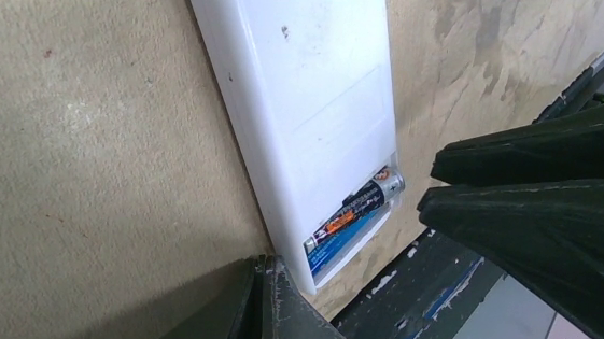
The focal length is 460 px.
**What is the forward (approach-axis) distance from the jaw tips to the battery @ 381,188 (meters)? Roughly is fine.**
0.03 meters.

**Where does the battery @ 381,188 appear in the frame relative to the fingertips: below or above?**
Above.

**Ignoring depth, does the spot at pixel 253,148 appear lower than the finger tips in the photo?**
No.

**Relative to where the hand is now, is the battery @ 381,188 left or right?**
Right.

